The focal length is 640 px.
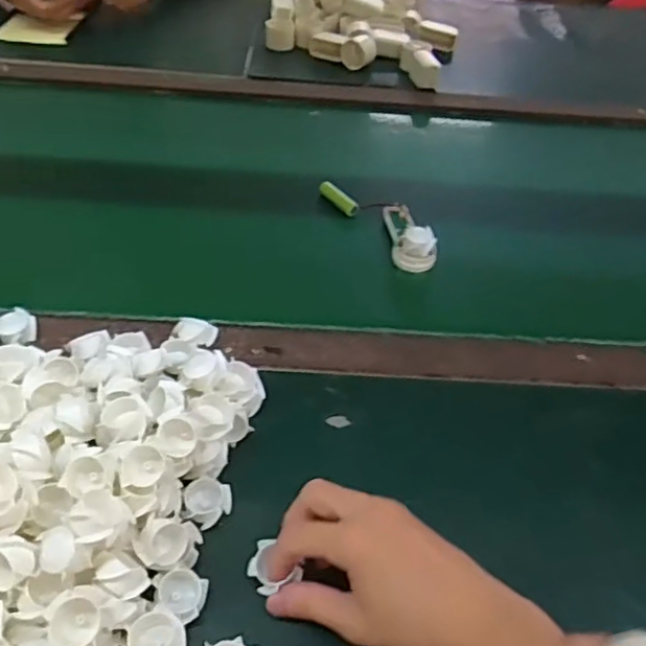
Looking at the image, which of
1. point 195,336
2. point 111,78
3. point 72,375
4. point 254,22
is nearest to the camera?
point 72,375

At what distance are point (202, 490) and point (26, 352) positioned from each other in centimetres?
15.6

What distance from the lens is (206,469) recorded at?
417 mm

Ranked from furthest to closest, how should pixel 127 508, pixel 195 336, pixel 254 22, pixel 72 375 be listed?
1. pixel 254 22
2. pixel 195 336
3. pixel 72 375
4. pixel 127 508

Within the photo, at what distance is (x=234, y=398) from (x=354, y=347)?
13.4 centimetres

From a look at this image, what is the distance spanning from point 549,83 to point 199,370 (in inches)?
38.00

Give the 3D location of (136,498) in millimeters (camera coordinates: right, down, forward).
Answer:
(-110, 103, 376)

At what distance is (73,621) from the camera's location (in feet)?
1.101

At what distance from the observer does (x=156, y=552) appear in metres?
0.380

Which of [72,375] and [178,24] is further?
[178,24]

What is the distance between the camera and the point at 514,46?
109.8 centimetres

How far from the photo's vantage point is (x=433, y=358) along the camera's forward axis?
21.14 inches

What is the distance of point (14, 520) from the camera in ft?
1.133

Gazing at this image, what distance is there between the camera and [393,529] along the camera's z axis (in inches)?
13.50

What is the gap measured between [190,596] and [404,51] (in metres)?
0.747

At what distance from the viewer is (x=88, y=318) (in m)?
0.550

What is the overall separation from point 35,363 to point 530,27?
3.276ft

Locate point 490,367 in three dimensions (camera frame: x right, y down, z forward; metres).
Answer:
(0.137, 0.036, 0.521)

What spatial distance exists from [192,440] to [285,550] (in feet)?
0.280

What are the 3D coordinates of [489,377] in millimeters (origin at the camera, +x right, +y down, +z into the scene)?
(135, 44, 518)

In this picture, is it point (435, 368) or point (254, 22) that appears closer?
point (435, 368)

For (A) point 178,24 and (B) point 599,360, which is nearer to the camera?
(B) point 599,360

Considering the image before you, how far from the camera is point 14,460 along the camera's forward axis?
1.199ft
